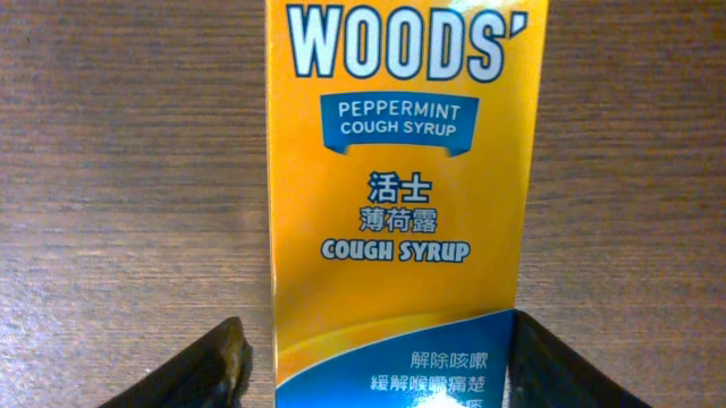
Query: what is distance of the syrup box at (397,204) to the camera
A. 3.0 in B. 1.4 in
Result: A
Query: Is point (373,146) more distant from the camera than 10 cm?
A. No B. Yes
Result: A
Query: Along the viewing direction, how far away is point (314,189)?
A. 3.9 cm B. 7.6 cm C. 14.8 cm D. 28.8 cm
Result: B
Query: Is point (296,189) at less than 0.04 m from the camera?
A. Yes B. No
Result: B
